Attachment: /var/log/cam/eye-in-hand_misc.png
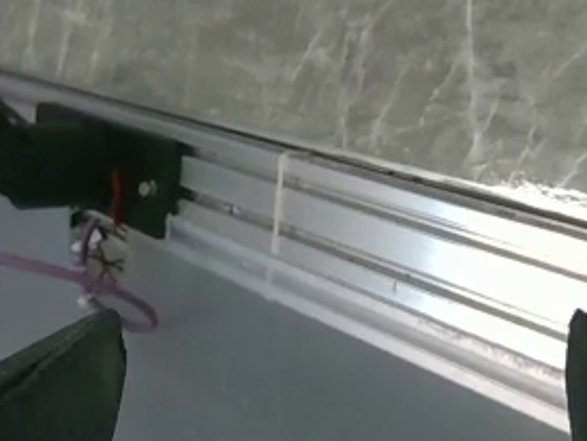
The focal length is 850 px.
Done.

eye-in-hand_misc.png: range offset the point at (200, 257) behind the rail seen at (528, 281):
19 cm
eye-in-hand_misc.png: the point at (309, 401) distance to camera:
50 cm
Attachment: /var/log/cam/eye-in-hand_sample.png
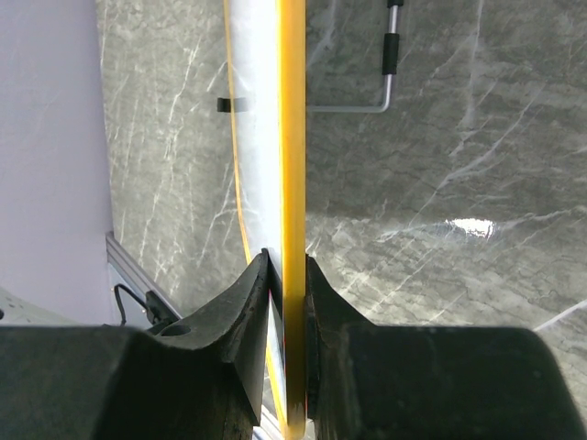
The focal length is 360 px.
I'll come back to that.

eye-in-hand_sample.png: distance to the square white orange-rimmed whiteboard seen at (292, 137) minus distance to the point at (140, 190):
-50 cm
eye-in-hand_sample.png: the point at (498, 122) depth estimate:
22 cm
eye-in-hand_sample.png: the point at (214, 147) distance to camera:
42 cm
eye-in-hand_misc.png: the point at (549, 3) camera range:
36 cm
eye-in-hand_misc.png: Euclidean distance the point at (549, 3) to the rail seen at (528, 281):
13 cm
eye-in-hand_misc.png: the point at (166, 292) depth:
61 cm
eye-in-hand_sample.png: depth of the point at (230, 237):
44 cm
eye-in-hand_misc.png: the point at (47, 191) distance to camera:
61 cm
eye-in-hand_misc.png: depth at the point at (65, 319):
73 cm
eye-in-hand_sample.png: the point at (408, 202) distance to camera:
27 cm
